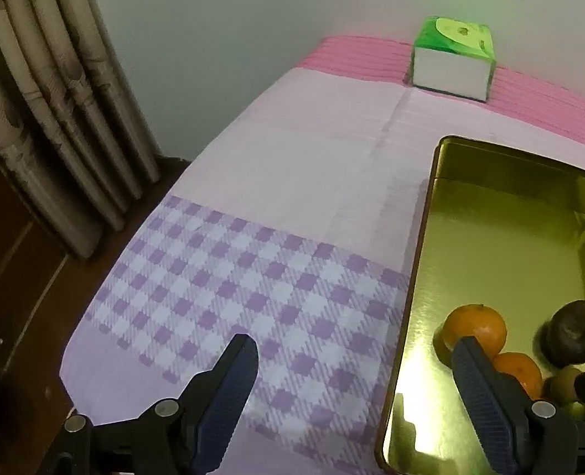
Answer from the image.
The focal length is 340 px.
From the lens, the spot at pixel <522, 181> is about nine inches away.
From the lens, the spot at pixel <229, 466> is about seven inches away.
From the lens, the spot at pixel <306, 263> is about nine inches away.
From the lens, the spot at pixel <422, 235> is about seven inches away.
